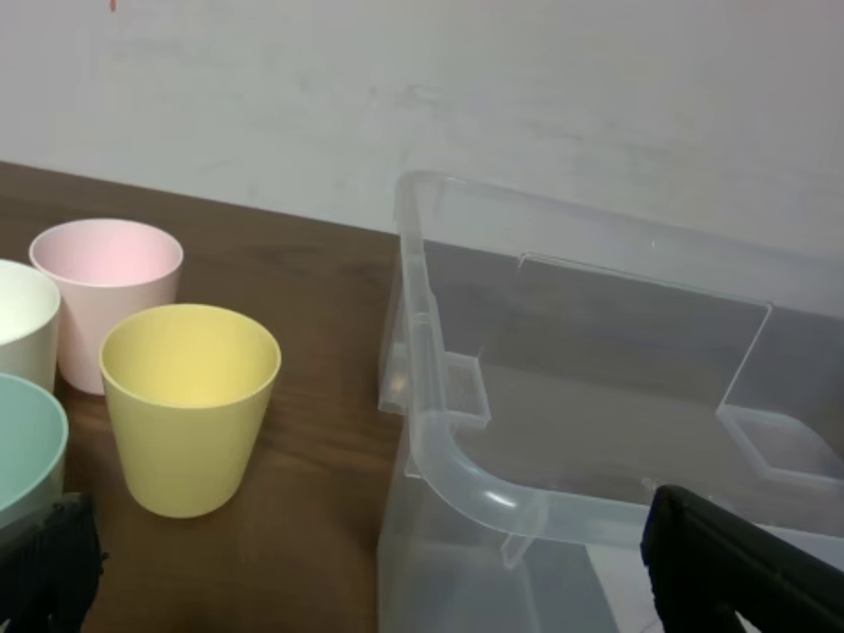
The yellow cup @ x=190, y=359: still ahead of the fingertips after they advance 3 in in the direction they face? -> Yes
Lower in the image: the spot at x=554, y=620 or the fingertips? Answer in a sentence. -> The spot at x=554, y=620 is lower in the image.
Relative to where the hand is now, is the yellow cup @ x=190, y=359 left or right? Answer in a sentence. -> Horizontally, the yellow cup @ x=190, y=359 is offset from the gripper to the left.
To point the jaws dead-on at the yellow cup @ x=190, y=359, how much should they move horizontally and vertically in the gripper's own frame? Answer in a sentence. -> To center the yellow cup @ x=190, y=359 on the tool axis, the gripper moves 3.4 in left and 3.0 in down.
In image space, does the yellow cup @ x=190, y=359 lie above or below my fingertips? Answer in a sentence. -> The yellow cup @ x=190, y=359 appears above the fingertips in the shot.
